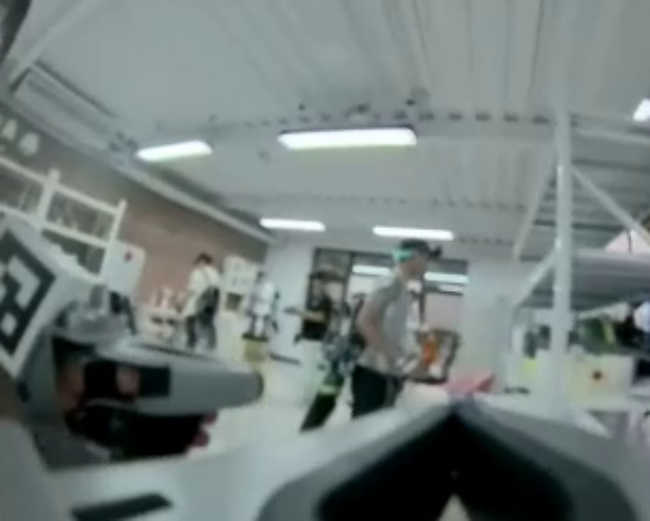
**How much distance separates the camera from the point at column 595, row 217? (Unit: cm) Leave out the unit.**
123.1

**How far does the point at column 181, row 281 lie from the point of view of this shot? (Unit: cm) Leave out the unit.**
581.7

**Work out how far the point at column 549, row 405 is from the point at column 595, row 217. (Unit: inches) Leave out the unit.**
47.5

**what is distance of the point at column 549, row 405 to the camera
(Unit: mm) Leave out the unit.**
625

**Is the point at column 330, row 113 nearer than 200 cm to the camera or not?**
No

